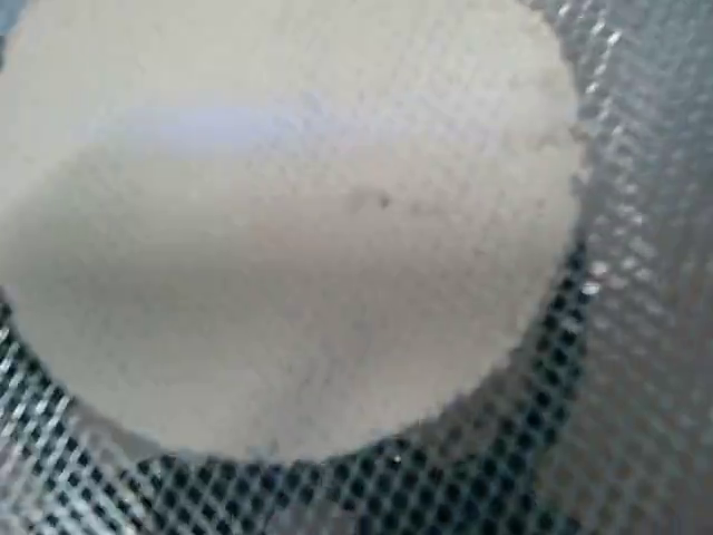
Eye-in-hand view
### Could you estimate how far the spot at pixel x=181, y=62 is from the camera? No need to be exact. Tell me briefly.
6 cm, roughly.

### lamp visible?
No

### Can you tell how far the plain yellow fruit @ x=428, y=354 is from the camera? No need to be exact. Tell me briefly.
No plain yellow fruit in view, so I can't say.

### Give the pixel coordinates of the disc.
x=280, y=223

